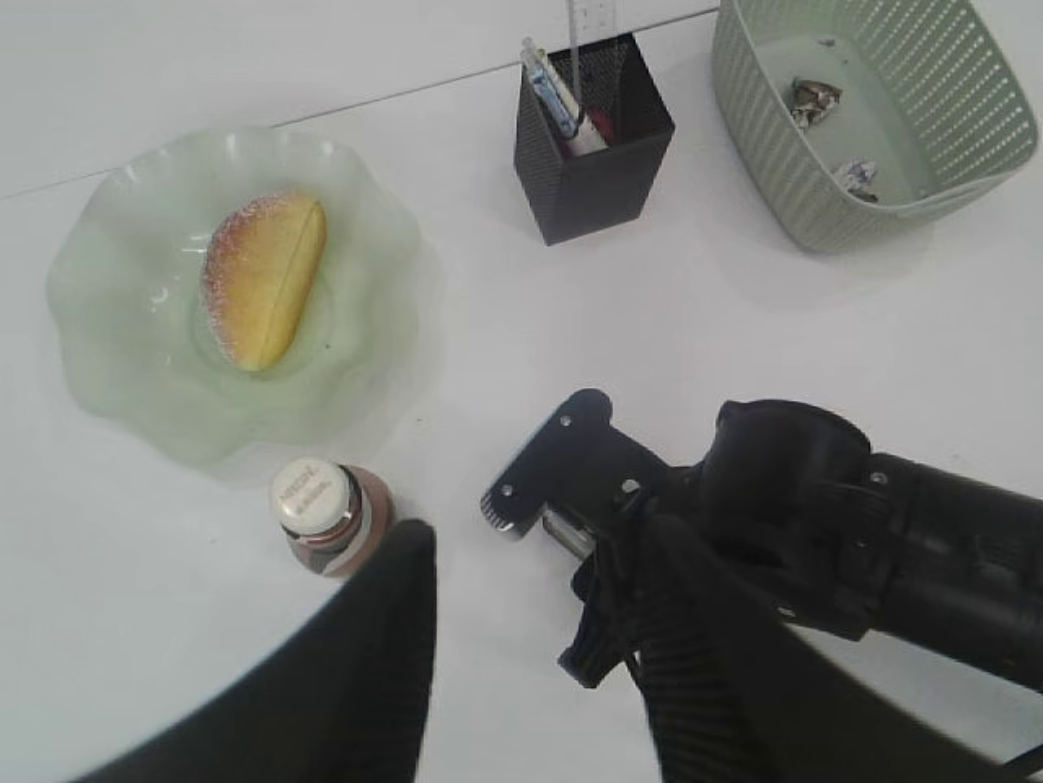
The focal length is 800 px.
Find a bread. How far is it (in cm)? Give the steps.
Pixel: (266, 248)
Opposite edges: (229, 357), (284, 193)
Size in pixels = √((284 - 229)² + (357 - 193)²) = 173 px
True size ≈ 10.8 cm
Distance from the camera = focal length × true size / size in pixels = 800 × 10.8 / 173 = 49.9 cm
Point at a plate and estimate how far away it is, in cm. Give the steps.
Pixel: (147, 367)
Opposite edges: (57, 325), (416, 258)
Size in pixels = √((416 - 57)² + (325 - 258)²) = 365 px
True size ≈ 21.0 cm
Distance from the camera = focal length × true size / size in pixels = 800 × 21.0 / 365 = 46.0 cm
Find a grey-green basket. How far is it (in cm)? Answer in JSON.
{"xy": [932, 106], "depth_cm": 58.0}
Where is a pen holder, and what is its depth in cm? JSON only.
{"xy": [580, 194], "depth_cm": 50.3}
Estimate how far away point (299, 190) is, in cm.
52.5
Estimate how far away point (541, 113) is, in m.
0.47
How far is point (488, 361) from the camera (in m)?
0.53
